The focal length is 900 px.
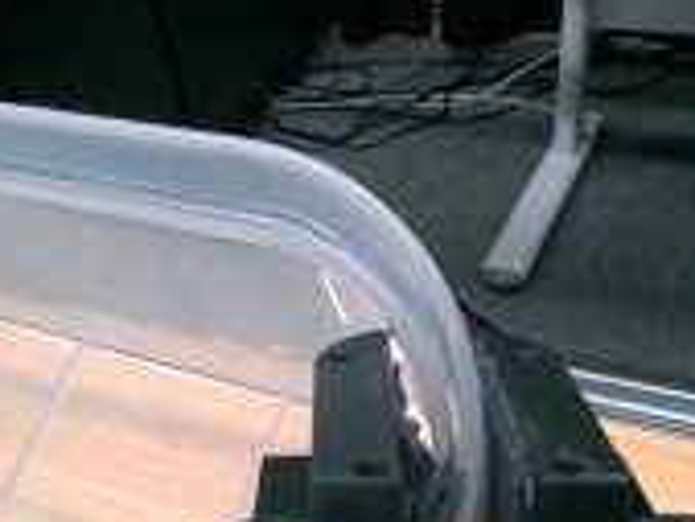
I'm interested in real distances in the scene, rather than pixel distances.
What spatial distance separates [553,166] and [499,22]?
0.55m

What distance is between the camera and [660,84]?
1.78 m

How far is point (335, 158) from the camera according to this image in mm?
1714

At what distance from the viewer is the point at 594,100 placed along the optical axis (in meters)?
1.76

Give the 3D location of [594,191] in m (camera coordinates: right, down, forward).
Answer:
(0.422, -0.117, 1.536)

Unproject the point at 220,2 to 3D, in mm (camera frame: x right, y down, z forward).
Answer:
(-222, -449, 1615)

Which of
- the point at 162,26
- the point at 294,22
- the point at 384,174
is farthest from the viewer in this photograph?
the point at 294,22

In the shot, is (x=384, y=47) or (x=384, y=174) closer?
(x=384, y=174)

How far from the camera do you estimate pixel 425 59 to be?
6.484 ft

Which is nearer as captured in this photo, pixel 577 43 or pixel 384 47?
pixel 577 43

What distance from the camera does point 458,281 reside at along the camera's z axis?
138.9 centimetres

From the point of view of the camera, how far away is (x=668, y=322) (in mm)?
1274

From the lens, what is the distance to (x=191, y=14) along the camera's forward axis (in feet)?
4.99

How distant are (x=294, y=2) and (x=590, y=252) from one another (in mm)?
871

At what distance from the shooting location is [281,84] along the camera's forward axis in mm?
1922

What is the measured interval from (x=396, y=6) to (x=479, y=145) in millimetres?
504

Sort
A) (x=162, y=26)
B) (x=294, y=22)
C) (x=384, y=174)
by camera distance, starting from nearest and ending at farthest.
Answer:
(x=162, y=26) → (x=384, y=174) → (x=294, y=22)

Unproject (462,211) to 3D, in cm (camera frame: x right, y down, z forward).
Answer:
(19.6, -8.1, 153.0)

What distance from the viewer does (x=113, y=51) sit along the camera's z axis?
1.50 meters

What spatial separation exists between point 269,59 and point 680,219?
864 mm

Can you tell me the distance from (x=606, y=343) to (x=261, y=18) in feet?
3.11

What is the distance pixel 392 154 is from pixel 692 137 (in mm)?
544

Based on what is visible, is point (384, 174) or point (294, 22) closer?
point (384, 174)
